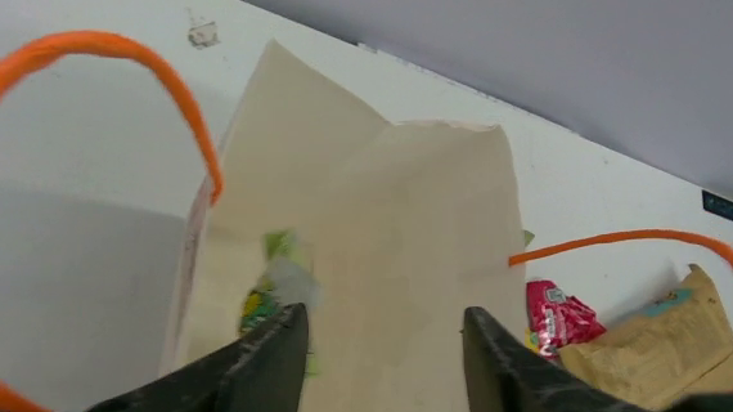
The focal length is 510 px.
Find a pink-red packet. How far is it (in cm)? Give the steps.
Position in the image: (561, 319)
Opposite edges: (540, 281), (573, 343)
Apparent size = sqrt((573 - 540)**2 + (343 - 281)**2) = 70 px
True size ~ 7.8 cm
Depth = focal length * true size / apparent size = 510 * 7.8 / 70 = 56.8 cm
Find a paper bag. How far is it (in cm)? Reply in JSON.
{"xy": [404, 209], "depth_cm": 28.6}
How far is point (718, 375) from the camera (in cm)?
58.2
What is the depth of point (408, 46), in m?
0.536
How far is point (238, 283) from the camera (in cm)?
40.7
